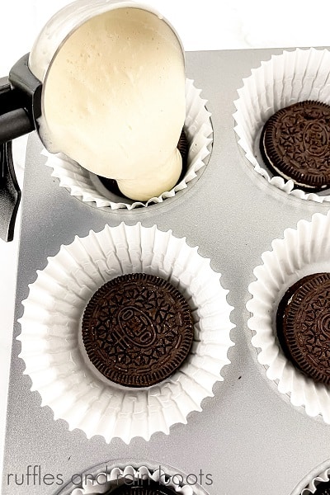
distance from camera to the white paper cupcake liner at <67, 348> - 30 cm
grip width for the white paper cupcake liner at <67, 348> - 8 cm
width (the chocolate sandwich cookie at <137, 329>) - 4 cm
